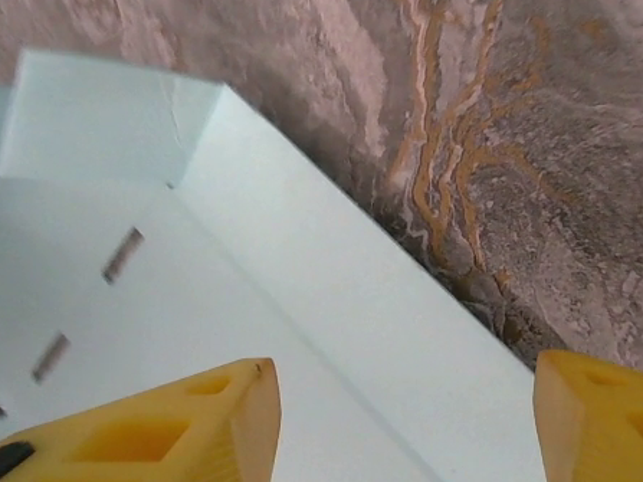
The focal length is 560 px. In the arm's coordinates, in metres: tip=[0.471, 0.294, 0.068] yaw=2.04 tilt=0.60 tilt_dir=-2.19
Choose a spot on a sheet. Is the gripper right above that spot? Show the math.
Sheet: pixel (154, 298)
Going straight down, the gripper lands at: (461, 328)
Offset right in the picture ≈ -0.094 m
Offset up in the picture ≈ 0.004 m
Picture right, in the arm's axes = (cos(yaw), sin(yaw)) = (cos(2.04), sin(2.04)) = (-0.452, 0.892)
Picture up, in the arm's axes = (-sin(yaw), cos(yaw)) = (-0.892, -0.452)
Move = offset right × picture right + offset up × picture up = -0.094 × (-0.452, 0.892) + 0.004 × (-0.892, -0.452) = (0.039, -0.086) m
Goal = tip + move = (0.471, 0.294) + (0.039, -0.086) = (0.510, 0.208) m
Distance to move = √(0.039² + (-0.086)²) = 0.094 m
Lined up (within 0.02 m)? 0.094 ≥ 0.02, so no
